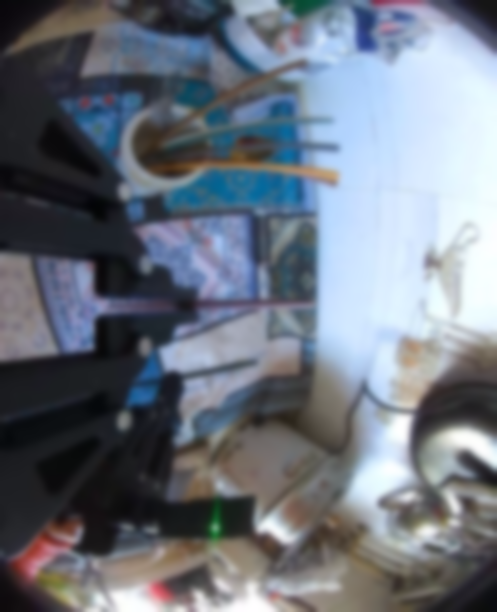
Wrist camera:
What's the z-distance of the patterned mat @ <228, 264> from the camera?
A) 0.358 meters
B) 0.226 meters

A) 0.358 meters

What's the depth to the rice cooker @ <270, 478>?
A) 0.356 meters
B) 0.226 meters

A) 0.356 meters

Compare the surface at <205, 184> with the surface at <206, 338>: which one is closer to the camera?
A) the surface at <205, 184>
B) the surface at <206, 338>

A) the surface at <205, 184>

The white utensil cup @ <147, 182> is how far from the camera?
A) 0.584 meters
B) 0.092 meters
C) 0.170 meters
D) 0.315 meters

C) 0.170 meters

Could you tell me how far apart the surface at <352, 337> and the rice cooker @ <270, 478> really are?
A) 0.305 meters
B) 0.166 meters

A) 0.305 meters

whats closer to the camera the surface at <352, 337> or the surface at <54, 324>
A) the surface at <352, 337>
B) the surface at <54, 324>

B) the surface at <54, 324>

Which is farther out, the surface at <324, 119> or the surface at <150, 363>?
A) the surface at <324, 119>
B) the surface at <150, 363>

B) the surface at <150, 363>

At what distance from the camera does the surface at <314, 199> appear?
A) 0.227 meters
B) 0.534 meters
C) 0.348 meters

C) 0.348 meters

